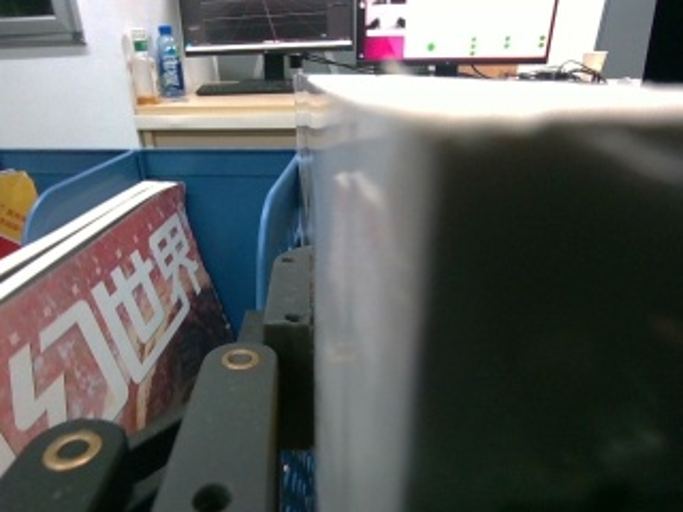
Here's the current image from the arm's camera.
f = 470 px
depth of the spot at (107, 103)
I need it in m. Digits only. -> 1.288
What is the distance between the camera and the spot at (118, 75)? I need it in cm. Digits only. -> 125.6
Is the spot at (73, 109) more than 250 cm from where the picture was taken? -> no
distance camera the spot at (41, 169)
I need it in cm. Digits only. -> 22.9
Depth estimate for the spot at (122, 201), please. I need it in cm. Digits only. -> 19.3
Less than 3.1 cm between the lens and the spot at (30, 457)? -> no
